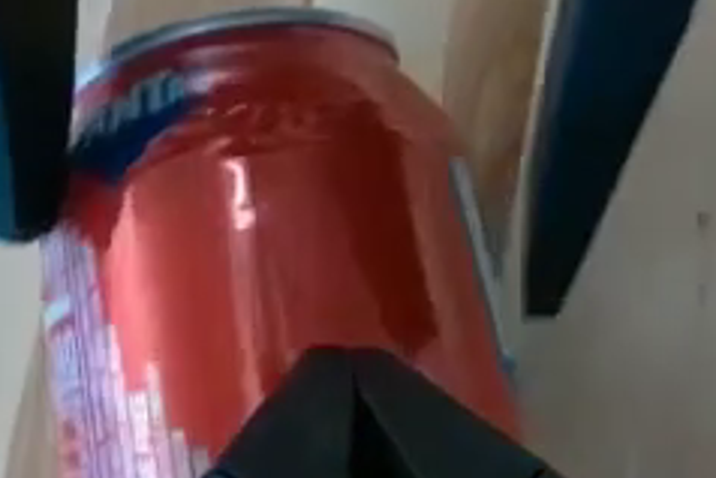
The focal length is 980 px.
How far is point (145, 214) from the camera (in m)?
0.123
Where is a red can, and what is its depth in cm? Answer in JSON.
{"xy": [266, 235], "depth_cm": 11.9}
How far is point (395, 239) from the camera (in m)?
0.123
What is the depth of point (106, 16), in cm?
20.5
